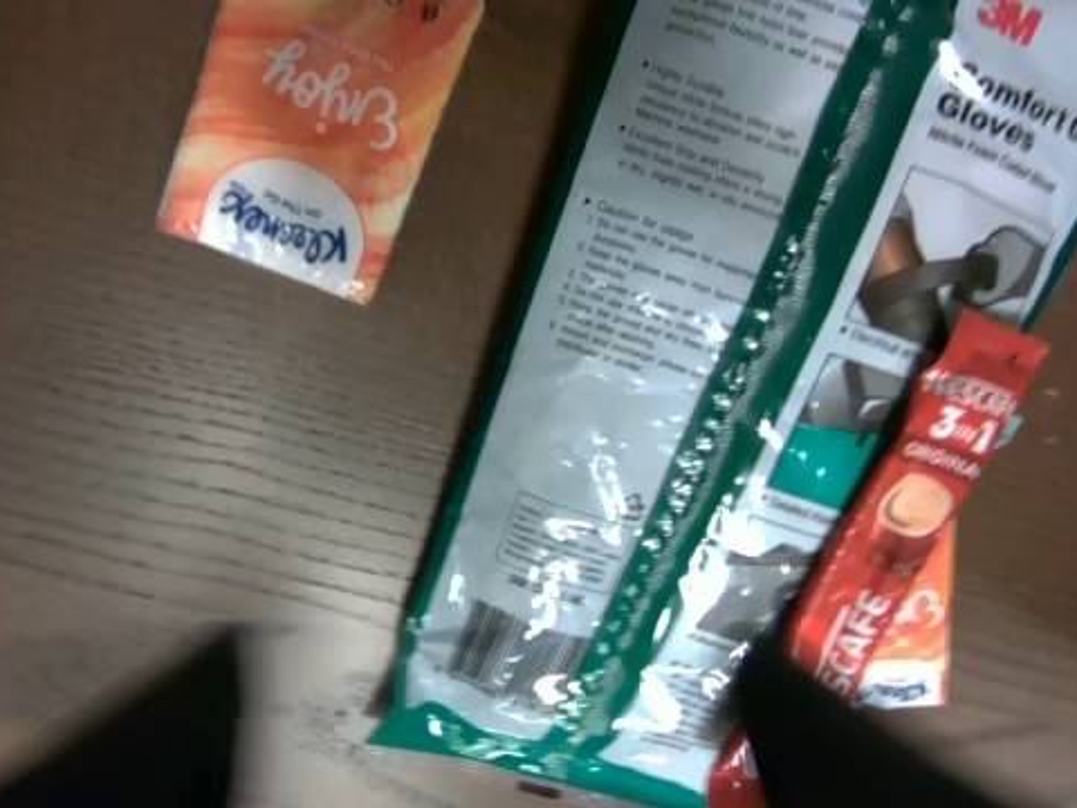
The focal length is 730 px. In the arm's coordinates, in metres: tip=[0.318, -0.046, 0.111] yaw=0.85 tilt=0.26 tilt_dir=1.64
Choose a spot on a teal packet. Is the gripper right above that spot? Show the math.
Teal packet: at (725, 337)
Where the gripper would land: (401, 408)
Offset right in the image ≈ 0.080 m
Offset up in the image ≈ 0.025 m
Image right, in the arm's axes = (cos(yaw), sin(yaw)) = (cos(0.85), sin(0.85)) = (0.660, 0.751)
Image up, in the arm's axes = (-sin(yaw), cos(yaw)) = (-0.751, 0.660)
Move = offset right · image right + offset up · image up = 0.080 · (0.660, 0.751) + 0.025 · (-0.751, 0.660) = (0.034, 0.077) m
Target = tip + move = (0.318, -0.046) + (0.034, 0.077) = (0.352, 0.031) m
Distance to move = √(0.034² + 0.077²) = 0.084 m
Lined up (within 0.02 m)? 0.084 ≥ 0.02, so no
